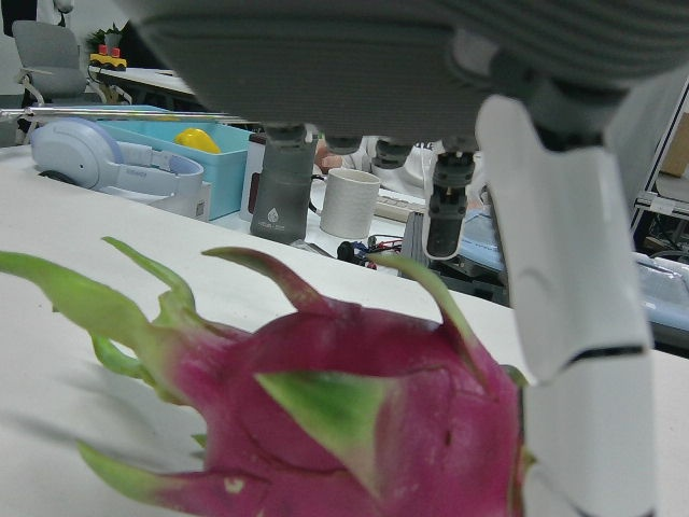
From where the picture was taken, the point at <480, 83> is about 8.1 cm away.
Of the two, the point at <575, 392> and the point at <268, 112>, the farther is the point at <268, 112>.
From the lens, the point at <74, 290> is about 17.2 cm away.
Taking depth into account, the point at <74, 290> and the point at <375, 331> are 10.5 cm apart.
